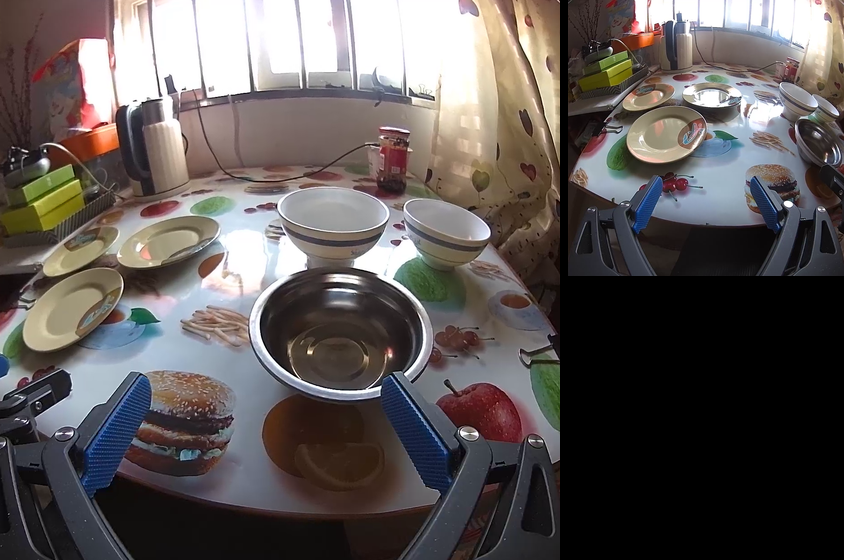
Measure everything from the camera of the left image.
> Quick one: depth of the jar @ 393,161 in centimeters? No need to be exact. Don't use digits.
forty-nine centimetres
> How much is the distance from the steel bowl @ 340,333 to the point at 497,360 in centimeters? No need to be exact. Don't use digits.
fifteen centimetres
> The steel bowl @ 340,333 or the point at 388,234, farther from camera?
the point at 388,234
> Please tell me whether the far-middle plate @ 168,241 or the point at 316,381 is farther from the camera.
the far-middle plate @ 168,241
